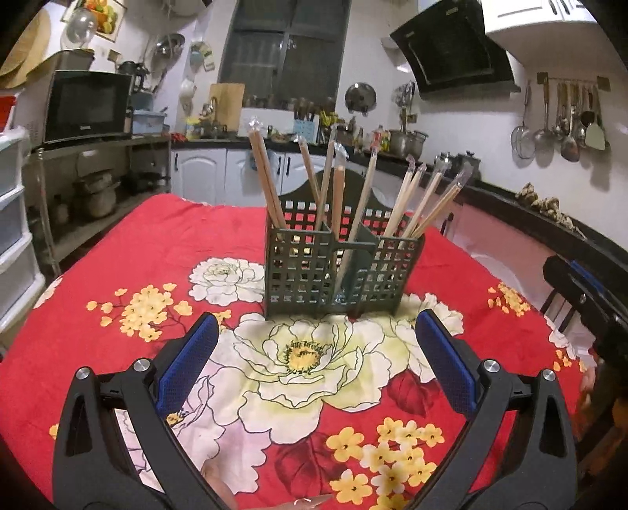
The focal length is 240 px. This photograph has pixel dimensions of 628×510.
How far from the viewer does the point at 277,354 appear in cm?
21.2

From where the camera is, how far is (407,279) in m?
0.29

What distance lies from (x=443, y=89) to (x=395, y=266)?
61.17 inches

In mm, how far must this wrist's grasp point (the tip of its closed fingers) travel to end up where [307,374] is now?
101

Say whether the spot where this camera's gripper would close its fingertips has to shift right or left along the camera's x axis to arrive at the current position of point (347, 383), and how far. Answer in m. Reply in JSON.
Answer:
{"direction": "right", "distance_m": 0.030}

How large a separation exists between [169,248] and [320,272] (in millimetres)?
265

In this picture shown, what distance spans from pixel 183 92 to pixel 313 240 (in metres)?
2.09

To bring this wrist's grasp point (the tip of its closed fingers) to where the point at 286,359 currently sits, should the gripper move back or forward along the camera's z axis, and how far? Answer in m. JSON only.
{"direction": "forward", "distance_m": 0.078}

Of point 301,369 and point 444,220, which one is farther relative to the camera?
point 444,220

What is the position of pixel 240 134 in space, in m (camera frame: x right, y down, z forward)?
(-0.663, -1.047, 1.948)

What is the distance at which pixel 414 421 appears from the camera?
0.508 ft

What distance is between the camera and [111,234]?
360 millimetres

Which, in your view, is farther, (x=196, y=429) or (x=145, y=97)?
(x=145, y=97)

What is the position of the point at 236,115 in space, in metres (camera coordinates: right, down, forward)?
(-0.688, -1.204, 1.853)

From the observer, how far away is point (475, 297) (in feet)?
1.09

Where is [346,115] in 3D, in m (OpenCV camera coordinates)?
(0.312, -1.262, 2.014)

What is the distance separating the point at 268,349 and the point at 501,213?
54.8 centimetres

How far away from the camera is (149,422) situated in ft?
0.13

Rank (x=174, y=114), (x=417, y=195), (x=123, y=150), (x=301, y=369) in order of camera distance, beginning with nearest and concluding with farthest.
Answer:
(x=301, y=369)
(x=417, y=195)
(x=123, y=150)
(x=174, y=114)

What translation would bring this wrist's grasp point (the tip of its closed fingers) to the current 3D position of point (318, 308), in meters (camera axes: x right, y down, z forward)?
(0.006, 0.034, 0.146)

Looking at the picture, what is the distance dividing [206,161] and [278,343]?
64.43 inches

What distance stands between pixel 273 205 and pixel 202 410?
0.18 meters

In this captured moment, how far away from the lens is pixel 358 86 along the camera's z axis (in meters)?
1.85

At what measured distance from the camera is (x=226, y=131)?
1882 mm

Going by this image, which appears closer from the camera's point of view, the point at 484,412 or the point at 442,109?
the point at 484,412

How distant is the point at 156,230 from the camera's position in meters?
0.41

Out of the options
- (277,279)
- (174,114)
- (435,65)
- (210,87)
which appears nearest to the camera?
(277,279)
